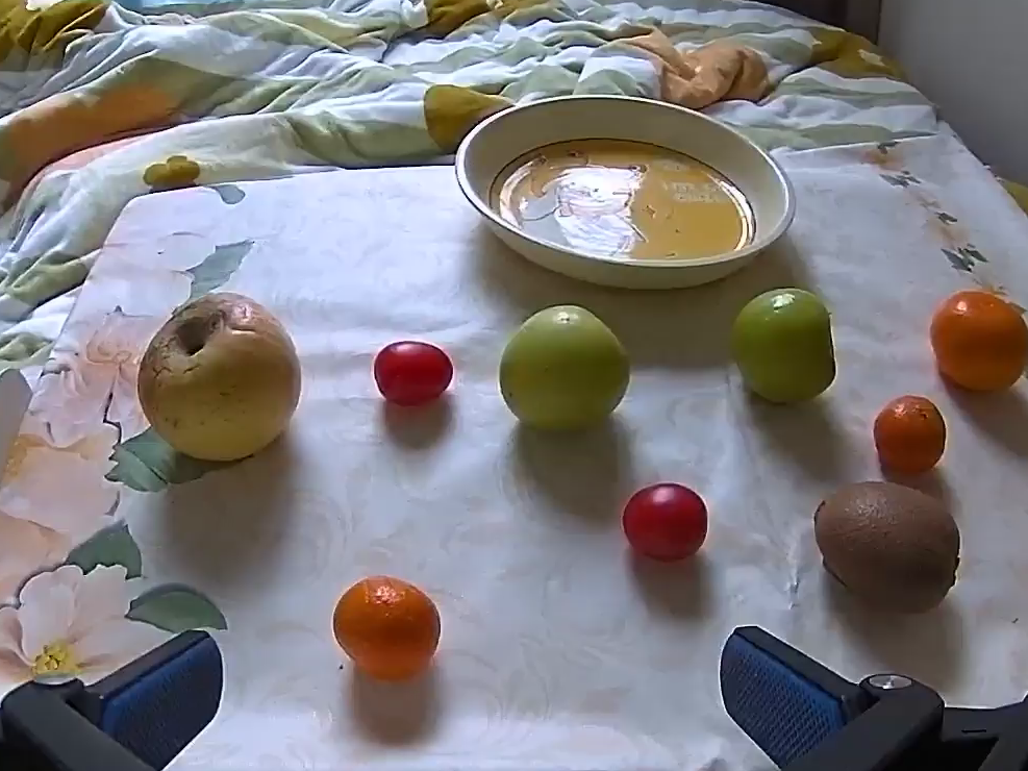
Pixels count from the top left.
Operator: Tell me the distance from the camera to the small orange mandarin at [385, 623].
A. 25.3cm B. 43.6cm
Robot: A
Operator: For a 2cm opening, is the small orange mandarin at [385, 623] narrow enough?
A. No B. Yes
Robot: A
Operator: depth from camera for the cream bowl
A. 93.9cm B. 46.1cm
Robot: B
